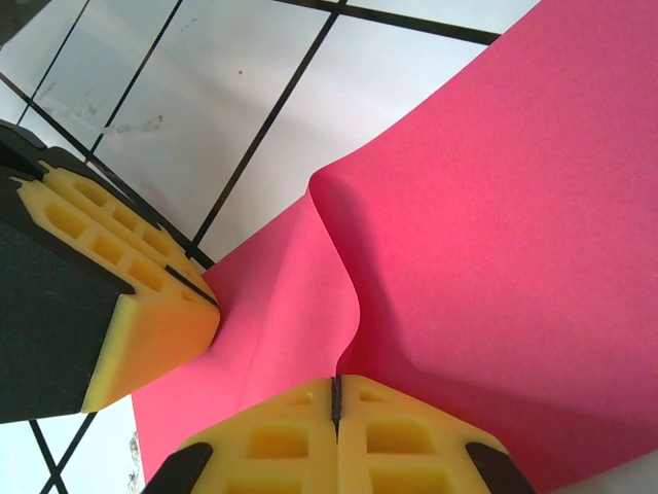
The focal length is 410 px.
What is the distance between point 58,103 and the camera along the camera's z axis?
23.5cm

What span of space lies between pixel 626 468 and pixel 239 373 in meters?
0.095

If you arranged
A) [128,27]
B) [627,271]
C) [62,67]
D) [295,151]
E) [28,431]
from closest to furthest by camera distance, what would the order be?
1. [627,271]
2. [295,151]
3. [28,431]
4. [128,27]
5. [62,67]

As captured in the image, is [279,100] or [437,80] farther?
[279,100]

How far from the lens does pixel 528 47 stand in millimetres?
103

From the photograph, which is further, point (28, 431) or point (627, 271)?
point (28, 431)

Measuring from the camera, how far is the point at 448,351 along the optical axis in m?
0.093

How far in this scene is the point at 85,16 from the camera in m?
0.247

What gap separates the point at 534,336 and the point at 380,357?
0.035 metres

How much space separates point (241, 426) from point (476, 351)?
5.3 cm

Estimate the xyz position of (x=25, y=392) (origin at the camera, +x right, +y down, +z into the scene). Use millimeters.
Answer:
(-71, 33, 94)

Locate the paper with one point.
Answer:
(494, 237)

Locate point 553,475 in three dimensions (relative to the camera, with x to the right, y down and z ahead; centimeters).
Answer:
(4.4, 4.4, 7.9)

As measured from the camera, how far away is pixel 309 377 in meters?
0.105

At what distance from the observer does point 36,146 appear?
11.6 centimetres

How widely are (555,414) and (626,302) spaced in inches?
1.05

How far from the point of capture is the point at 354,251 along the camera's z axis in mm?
111

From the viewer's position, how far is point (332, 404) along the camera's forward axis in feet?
0.249
